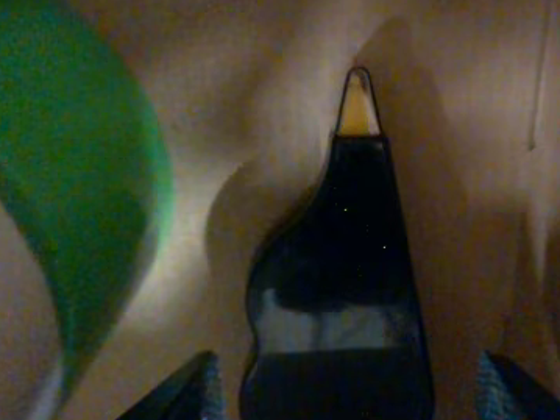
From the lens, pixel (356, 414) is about 4.7 inches away.
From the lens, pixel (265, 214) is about 4.8 inches away.
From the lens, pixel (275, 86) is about 4.3 inches away.
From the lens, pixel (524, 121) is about 4.2 inches away.
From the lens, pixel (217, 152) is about 4.6 inches away.
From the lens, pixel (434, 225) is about 4.7 inches away.
